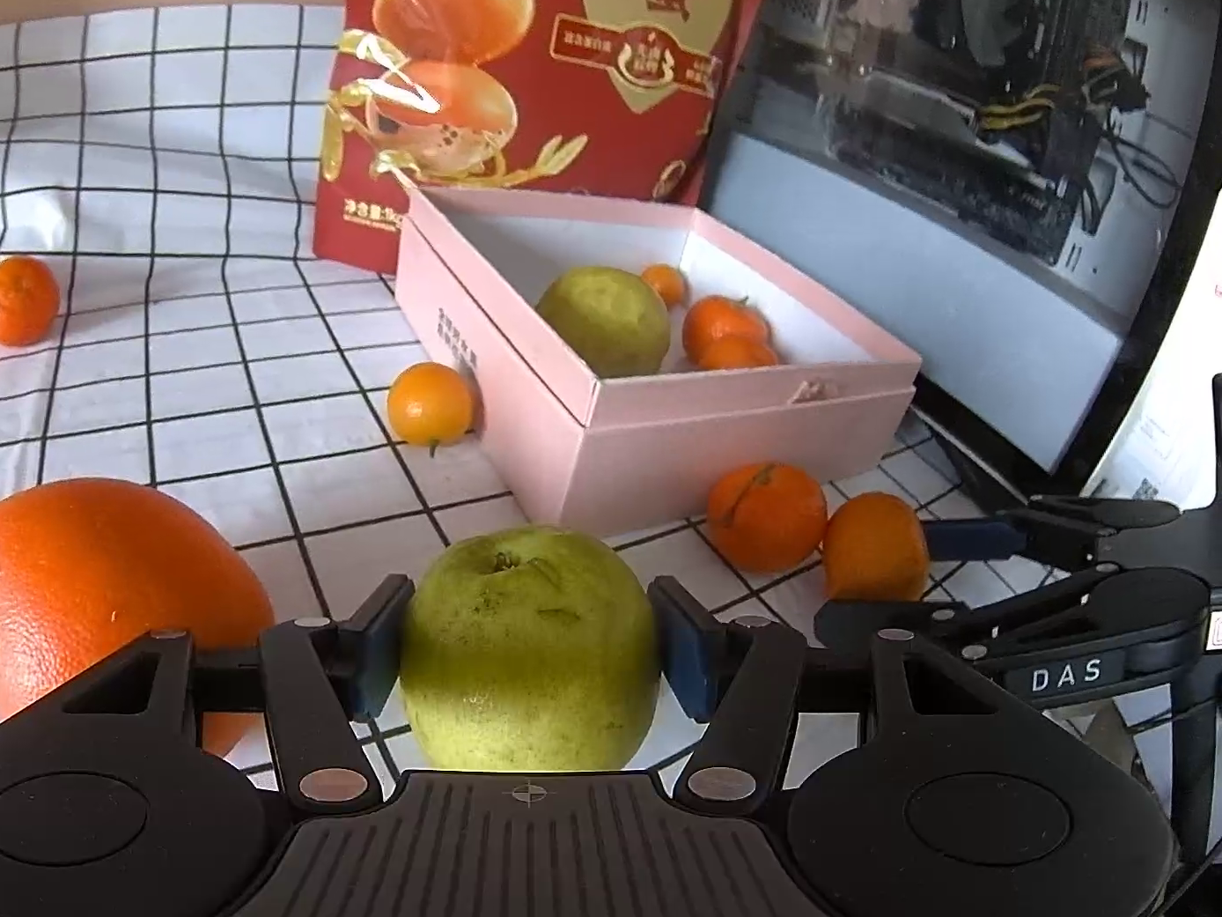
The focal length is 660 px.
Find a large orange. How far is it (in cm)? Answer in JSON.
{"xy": [767, 514], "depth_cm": 21.8}
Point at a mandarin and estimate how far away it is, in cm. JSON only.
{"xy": [874, 543], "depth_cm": 20.5}
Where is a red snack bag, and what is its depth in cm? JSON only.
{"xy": [541, 18], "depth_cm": 31.2}
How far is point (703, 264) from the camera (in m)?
0.412
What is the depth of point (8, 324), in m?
0.241
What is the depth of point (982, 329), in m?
0.293
